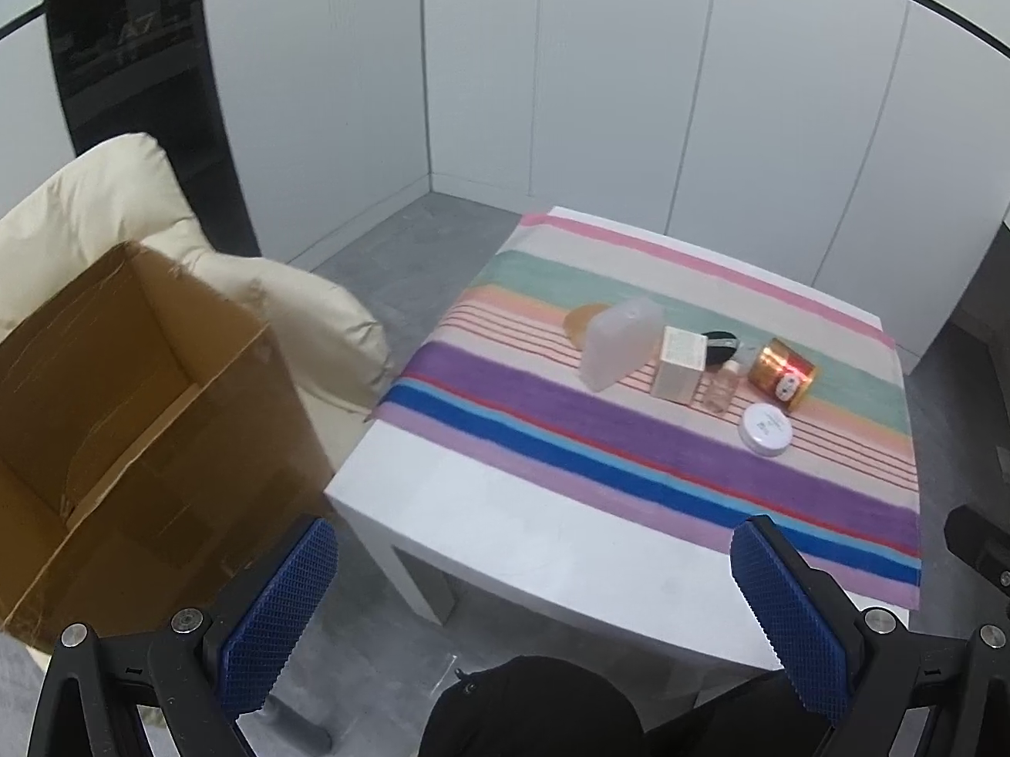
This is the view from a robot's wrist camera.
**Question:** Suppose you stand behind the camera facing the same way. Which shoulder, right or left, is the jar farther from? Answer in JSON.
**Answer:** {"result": "left"}

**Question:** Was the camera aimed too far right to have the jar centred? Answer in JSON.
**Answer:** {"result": "no"}

